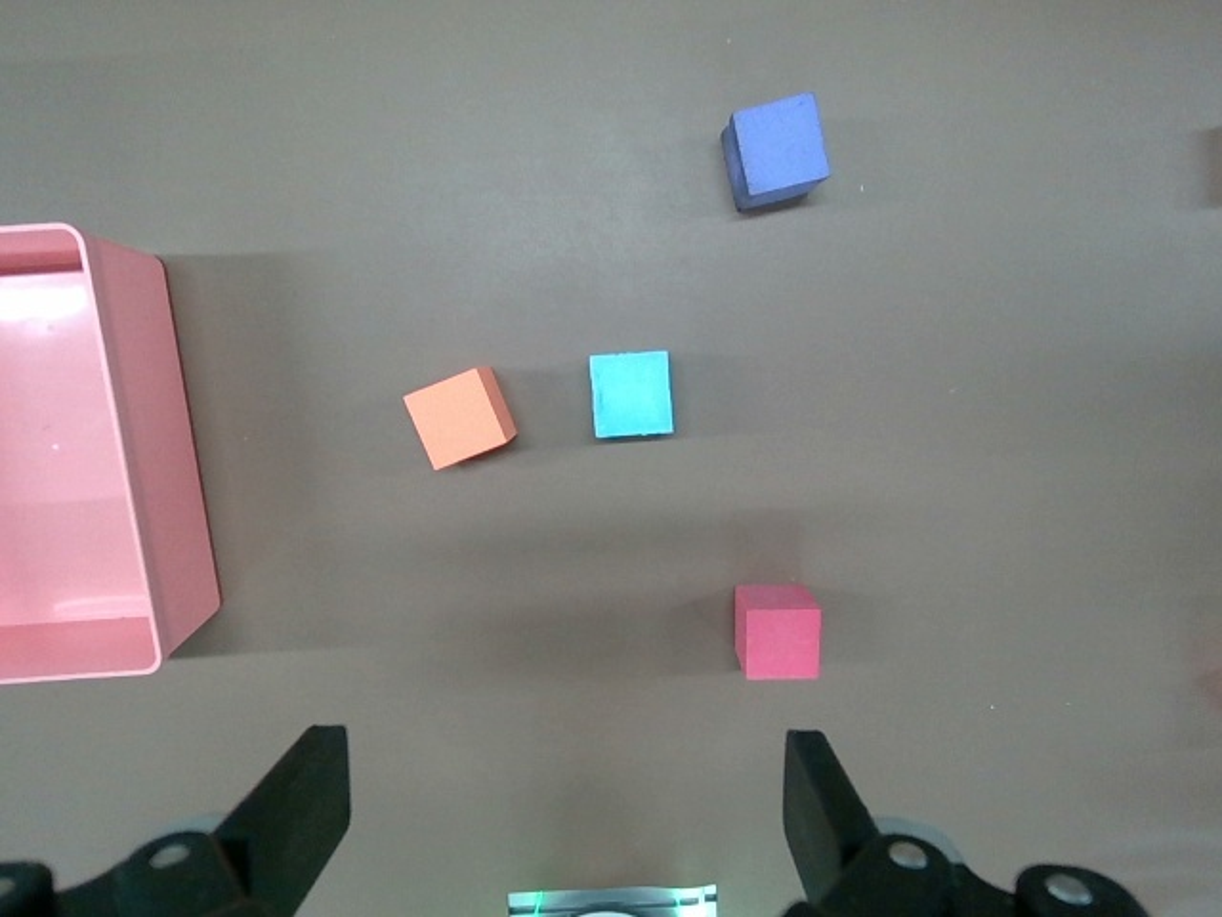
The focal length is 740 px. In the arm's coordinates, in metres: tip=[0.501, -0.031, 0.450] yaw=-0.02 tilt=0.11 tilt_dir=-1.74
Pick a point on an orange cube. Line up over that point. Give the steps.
Orange cube: at (461, 415)
Spot straight below the gripper: (613, 433)
Error right in the image: about -0.112 m
Error up in the image: about 0.025 m
Image right, in the arm's axes = (cos(yaw), sin(yaw)) = (cos(-0.02), sin(-0.02)) = (1.000, -0.020)
Image up, in the arm's axes = (-sin(yaw), cos(yaw)) = (0.020, 1.000)
Move = error right * image right + error up * image up = -0.112 * (1.000, -0.020) + 0.025 * (0.020, 1.000) = (-0.112, 0.027) m
New position = tip + move = (0.501, -0.031) + (-0.112, 0.027) = (0.389, -0.004) m
Length of the move = sqrt((-0.112)^2 + 0.027^2) = 0.115 m
Lined up to begin with (within 0.02 m)? 0.115 >= 0.02, so no
